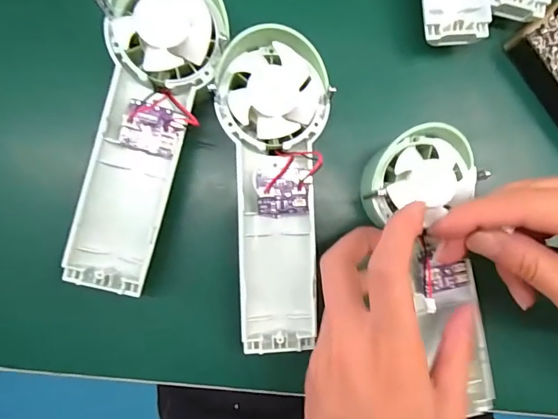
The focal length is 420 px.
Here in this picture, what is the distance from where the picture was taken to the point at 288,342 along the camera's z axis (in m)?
0.243

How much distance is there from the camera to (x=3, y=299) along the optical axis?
482 mm

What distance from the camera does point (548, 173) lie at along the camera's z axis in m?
0.283

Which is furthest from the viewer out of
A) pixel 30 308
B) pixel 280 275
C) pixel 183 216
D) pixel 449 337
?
pixel 30 308

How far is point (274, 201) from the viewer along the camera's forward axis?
0.242 meters

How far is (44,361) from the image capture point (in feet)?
1.766

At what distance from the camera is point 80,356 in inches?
23.07

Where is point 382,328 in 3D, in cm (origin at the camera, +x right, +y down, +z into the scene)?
(4.9, 5.6, 19.0)

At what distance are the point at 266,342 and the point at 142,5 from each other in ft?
0.617

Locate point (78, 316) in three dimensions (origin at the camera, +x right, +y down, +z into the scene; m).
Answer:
(-0.261, 0.144, 0.593)

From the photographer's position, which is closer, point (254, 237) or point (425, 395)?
point (425, 395)

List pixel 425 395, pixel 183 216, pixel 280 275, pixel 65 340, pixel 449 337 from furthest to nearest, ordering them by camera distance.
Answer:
pixel 65 340, pixel 183 216, pixel 280 275, pixel 449 337, pixel 425 395

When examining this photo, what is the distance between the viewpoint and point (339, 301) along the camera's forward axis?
0.213m

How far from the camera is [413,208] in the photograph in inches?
8.13

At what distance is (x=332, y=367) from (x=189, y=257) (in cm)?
12.8

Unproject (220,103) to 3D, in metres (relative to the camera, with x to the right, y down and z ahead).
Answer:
(-0.030, -0.058, 0.240)

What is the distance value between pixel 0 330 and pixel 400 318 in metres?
0.460

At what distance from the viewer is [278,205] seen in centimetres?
24.3

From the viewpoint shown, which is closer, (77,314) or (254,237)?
(254,237)

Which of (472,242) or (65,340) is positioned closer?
(472,242)

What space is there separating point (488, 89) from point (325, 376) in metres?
0.225

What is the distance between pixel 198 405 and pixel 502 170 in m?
0.306

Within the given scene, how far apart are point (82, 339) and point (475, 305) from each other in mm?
537
